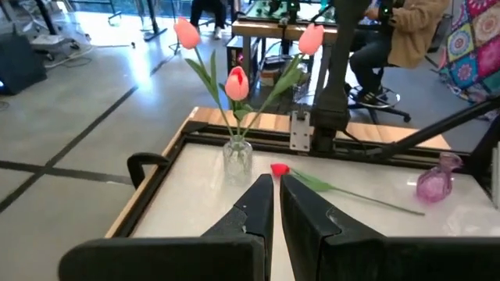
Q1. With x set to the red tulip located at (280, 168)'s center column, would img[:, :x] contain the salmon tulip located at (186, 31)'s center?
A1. Yes.

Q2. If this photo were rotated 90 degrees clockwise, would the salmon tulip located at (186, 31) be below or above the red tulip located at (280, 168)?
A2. Above.

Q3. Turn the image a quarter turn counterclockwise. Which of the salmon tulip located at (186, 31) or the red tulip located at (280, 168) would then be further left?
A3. The salmon tulip.

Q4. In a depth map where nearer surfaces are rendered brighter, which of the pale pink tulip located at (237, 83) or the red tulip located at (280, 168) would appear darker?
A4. The red tulip.

